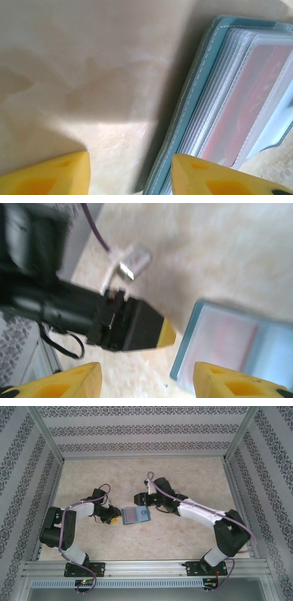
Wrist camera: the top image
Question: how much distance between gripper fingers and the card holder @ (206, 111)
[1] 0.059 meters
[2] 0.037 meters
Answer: [2]

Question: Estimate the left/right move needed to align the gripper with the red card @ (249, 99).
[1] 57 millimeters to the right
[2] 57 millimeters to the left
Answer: [1]

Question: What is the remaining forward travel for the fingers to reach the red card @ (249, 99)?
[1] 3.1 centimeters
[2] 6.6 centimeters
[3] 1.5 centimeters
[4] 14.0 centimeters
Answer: [1]

